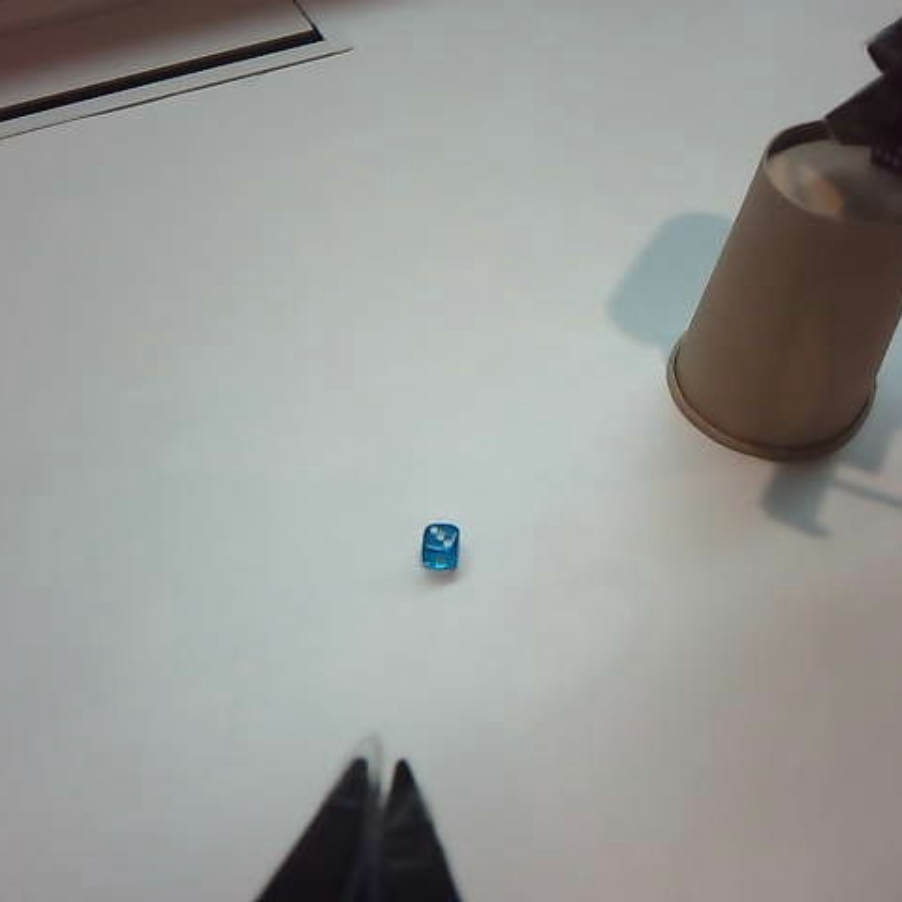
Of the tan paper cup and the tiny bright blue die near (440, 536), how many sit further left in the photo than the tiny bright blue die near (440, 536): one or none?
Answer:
none
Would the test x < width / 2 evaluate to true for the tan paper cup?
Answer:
no
